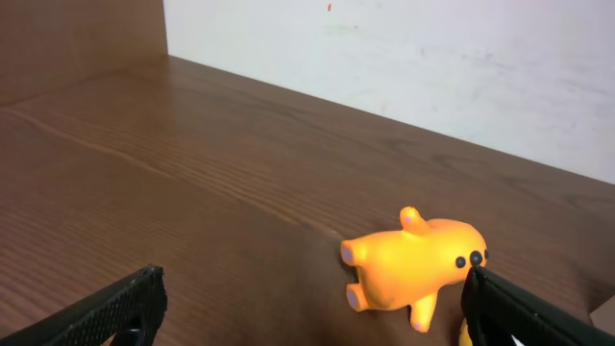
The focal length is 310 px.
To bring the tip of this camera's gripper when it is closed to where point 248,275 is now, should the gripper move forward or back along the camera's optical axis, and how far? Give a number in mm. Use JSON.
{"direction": "forward", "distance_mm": 187}

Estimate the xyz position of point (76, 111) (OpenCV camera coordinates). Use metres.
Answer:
(-0.346, -0.091, 0.457)

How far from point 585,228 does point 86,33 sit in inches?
32.51

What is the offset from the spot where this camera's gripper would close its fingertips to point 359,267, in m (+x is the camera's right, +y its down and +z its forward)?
(0.041, 0.043, 0.158)

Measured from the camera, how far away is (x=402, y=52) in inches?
21.33

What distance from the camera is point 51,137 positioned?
40.0 centimetres

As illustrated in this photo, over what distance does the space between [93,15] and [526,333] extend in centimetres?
68.9

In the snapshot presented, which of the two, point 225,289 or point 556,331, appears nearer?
point 556,331

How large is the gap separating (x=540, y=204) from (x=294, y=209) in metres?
0.368

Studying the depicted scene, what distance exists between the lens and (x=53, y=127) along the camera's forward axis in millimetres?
418

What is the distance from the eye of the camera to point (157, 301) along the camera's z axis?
9.1 centimetres

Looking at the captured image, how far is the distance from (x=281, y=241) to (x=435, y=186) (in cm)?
24.9

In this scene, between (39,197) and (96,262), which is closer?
(96,262)

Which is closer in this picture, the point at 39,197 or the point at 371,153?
the point at 39,197

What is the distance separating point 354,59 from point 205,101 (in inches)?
11.02

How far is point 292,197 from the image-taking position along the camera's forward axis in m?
0.378

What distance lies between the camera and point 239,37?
2.055 feet

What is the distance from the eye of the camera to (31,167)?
0.351m

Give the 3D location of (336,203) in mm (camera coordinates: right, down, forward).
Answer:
(33, 36, 382)

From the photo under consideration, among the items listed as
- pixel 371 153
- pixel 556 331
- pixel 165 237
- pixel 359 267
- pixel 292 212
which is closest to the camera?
pixel 556 331

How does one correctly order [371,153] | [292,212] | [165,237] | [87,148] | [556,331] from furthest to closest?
[371,153] > [87,148] > [292,212] > [165,237] > [556,331]

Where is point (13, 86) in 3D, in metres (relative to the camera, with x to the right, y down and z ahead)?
(-0.435, -0.127, 0.454)

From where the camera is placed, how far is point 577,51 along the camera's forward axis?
46.1cm

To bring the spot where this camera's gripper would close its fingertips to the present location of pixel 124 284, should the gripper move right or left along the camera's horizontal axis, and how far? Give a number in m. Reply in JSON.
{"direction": "left", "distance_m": 0.046}

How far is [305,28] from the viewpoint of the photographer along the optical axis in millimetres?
576

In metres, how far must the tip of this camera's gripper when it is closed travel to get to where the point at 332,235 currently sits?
0.247

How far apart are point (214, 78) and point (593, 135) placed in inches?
27.05
